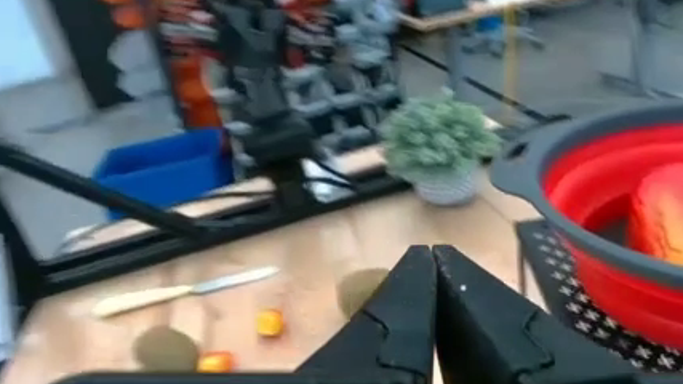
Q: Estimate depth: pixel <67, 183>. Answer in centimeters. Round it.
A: 65
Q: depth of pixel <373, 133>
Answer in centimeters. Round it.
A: 246
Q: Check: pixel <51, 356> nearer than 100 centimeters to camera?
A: Yes.
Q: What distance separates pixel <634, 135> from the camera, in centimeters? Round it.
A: 35
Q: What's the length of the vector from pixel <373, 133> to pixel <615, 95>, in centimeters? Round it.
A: 158
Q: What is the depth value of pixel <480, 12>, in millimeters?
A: 2227
